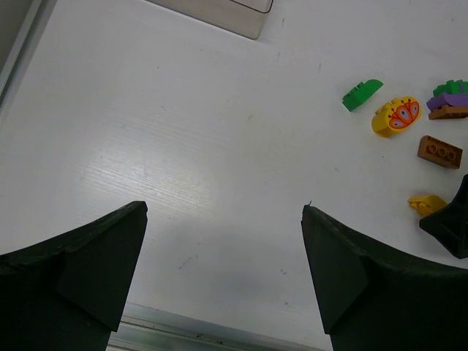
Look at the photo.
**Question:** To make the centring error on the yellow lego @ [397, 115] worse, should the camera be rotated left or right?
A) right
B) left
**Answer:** B)

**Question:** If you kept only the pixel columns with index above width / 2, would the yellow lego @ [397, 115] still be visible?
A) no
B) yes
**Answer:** B)

